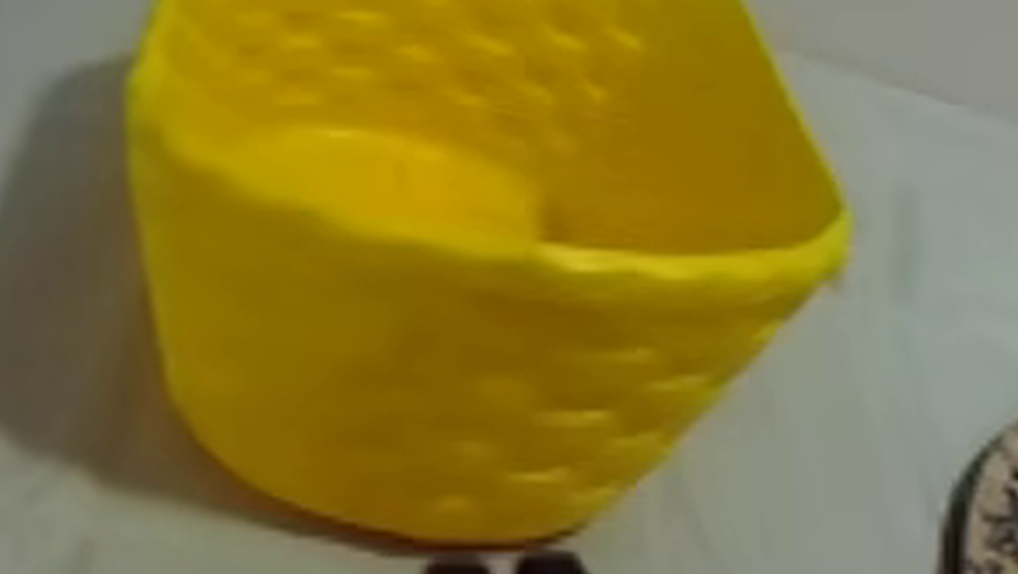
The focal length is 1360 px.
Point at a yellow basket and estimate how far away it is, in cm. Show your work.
Position in the image: (376, 320)
Endpoints: (131, 103), (781, 320)
Apparent size = √((781 - 131)² + (320 - 103)²) = 685 px
Actual size ≈ 16.6 cm
Depth = focal length · actual size / apparent size = 1360 · 16.6 / 685 = 33.0 cm
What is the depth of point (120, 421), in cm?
38.3
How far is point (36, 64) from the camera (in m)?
0.516
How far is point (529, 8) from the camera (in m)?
0.500
